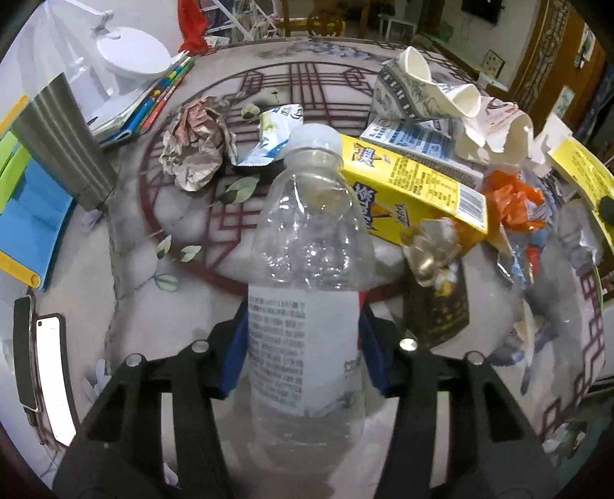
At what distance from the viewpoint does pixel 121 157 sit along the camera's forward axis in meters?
0.24

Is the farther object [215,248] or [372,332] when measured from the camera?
[215,248]

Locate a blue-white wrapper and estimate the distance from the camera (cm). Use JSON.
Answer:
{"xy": [268, 134], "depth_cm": 18.8}

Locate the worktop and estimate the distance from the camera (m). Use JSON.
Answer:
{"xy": [184, 307], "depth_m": 0.157}

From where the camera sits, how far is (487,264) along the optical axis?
0.555 feet

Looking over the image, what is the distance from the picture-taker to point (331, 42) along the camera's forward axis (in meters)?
0.43

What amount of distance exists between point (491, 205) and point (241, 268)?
0.21 meters

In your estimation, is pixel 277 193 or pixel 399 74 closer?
pixel 277 193

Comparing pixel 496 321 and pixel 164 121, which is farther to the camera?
pixel 164 121

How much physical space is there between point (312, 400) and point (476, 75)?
2.673 ft

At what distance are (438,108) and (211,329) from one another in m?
0.23

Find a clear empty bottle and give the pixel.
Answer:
[307,269]

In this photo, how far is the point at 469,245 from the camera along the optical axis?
0.13 meters

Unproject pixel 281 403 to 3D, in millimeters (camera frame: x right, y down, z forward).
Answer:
(-10, 70, 84)

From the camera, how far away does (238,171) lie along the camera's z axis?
21.6cm

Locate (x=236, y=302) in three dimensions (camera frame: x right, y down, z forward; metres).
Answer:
(-0.049, 0.044, 0.160)

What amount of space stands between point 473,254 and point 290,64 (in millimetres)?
420

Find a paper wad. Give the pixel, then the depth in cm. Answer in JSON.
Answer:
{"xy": [195, 150], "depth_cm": 17.9}

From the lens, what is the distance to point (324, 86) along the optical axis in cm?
29.8

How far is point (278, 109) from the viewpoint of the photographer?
20.7 cm

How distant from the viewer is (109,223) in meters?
0.19
